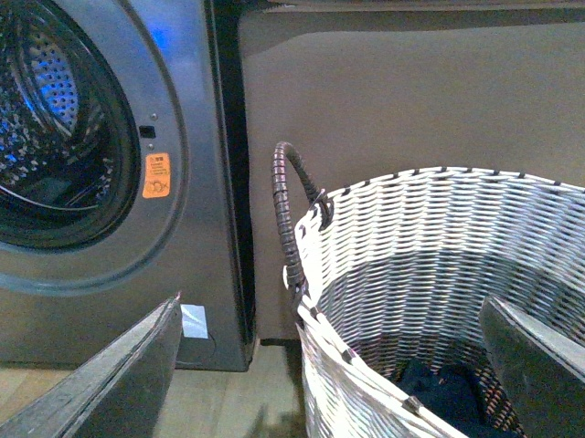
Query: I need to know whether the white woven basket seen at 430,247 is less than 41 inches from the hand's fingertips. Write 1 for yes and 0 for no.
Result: 1
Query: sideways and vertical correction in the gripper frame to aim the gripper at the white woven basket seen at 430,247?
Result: 7.1 inches right / 8.2 inches down
